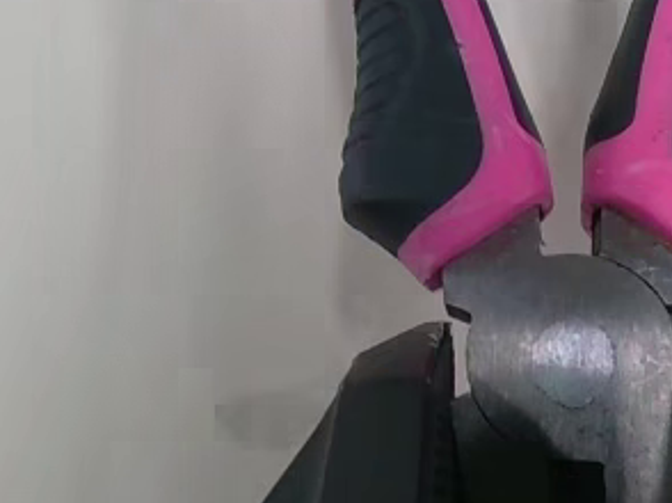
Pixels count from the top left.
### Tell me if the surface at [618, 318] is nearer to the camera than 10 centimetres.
yes

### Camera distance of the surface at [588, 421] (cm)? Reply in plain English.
7.9 centimetres, roughly.

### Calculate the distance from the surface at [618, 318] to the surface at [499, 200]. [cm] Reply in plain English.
Around 1.6 centimetres, point to point.

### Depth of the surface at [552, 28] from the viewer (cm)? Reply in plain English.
15.9 centimetres from the camera.

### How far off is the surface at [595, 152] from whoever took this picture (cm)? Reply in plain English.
Estimated at 9.0 centimetres.

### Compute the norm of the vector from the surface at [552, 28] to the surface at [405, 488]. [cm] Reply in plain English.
Estimated: 11.6 centimetres.

